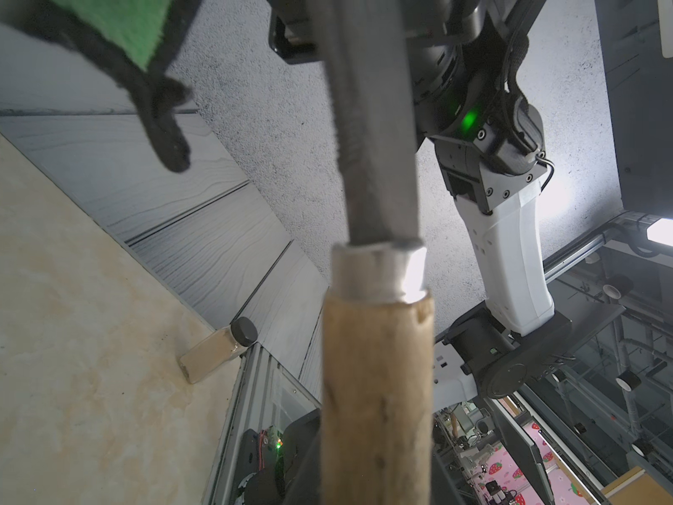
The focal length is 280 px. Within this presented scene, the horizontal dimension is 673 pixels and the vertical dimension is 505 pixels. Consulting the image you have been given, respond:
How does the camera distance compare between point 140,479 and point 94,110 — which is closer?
point 140,479

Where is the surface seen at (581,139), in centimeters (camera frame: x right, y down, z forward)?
(52.6, -22.6, 56.7)

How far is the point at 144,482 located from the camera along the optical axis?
301mm

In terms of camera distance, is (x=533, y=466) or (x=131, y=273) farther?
(x=533, y=466)

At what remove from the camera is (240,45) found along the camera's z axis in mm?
471

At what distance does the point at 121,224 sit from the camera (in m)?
0.522

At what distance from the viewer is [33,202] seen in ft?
1.292

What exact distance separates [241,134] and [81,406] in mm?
406

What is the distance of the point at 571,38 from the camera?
0.507 meters

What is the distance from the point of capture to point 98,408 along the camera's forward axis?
0.309 metres

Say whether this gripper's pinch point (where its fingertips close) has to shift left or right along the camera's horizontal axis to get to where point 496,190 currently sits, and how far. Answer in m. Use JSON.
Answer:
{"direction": "right", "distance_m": 0.119}

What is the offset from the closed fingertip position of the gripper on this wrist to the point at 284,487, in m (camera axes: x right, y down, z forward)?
(-0.067, 0.198, 0.228)

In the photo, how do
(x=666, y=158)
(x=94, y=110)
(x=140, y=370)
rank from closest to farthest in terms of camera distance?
(x=140, y=370), (x=94, y=110), (x=666, y=158)

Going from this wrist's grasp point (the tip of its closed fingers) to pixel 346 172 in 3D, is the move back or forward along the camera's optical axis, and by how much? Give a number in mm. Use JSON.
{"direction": "back", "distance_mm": 33}

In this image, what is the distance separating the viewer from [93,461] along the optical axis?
278 mm

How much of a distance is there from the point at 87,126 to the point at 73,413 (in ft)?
1.286

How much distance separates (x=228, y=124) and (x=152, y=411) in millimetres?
412

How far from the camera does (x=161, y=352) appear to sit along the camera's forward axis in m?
0.419

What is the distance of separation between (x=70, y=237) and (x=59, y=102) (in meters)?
0.200

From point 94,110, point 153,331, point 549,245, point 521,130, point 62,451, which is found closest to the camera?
point 521,130

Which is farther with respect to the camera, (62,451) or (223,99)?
(223,99)

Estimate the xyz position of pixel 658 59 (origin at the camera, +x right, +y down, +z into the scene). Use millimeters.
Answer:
(1610, -909, 1309)

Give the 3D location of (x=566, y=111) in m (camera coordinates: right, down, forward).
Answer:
(0.471, -0.270, 0.547)

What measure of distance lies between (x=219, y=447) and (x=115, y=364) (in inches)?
6.86

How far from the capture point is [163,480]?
0.318m

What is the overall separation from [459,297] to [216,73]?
0.642m

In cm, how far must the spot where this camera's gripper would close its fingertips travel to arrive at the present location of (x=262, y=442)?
3.3
